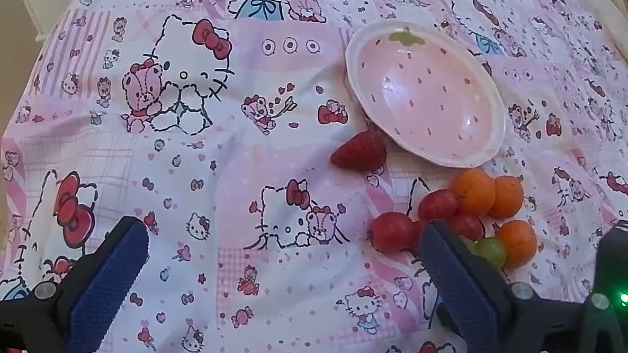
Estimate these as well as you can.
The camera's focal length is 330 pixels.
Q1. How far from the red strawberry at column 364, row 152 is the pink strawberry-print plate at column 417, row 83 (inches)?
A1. 5.7

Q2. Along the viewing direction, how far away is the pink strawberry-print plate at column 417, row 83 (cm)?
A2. 34.9

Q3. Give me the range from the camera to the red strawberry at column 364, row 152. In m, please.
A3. 0.257

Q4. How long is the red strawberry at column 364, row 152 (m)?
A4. 0.043

